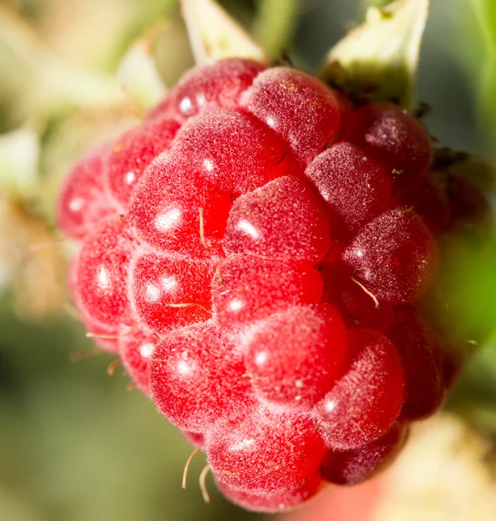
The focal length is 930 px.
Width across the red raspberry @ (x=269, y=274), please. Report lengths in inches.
Around 0.7 inches
